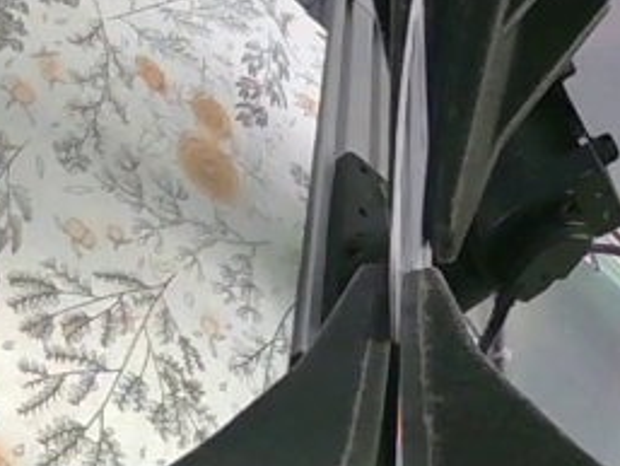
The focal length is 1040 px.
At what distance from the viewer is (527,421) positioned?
3.51 inches

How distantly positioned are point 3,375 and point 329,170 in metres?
0.28

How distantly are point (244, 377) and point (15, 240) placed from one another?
0.369ft

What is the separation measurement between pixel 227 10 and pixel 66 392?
318 millimetres

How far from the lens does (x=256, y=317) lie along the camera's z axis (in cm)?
47.7

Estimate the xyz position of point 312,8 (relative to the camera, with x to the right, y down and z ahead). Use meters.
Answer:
(0.003, -0.167, 0.764)

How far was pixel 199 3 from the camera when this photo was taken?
601mm

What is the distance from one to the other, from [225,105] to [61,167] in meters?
0.14

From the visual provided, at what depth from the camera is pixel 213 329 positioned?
17.63 inches

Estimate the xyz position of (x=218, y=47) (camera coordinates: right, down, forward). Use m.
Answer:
(-0.051, -0.106, 0.591)

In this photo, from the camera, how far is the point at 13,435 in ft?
1.13

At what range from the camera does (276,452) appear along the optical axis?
83mm

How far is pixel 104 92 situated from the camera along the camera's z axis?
485mm

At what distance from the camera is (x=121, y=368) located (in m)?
0.40

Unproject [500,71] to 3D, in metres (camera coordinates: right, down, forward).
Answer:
(0.034, -0.029, 0.180)

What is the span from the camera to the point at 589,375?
725 mm
